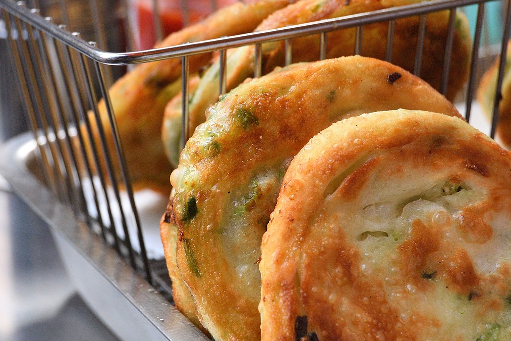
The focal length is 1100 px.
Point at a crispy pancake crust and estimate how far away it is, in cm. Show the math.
Pixel: (341, 44)
Edges: (168, 106), (462, 15)
Size in pixels = √((462 − 168)² + (106 − 15)²) = 308 px
True size ≈ 10.3 cm
Depth = focal length × true size ÷ size in pixels = 1100 × 10.3 ÷ 308 = 36.8 cm
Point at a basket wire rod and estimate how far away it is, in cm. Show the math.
Pixel: (124, 180)
Edges: (99, 63), (149, 282)
Size in pixels = √((149 − 99)² + (282 − 63)²) = 225 px
True size ≈ 7.1 cm
Depth = focal length × true size ÷ size in pixels = 1100 × 7.1 ÷ 225 = 34.7 cm
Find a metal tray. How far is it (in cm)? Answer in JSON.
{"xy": [103, 269], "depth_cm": 35.8}
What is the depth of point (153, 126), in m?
0.41
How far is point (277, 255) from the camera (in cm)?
29.6
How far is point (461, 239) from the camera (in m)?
0.31
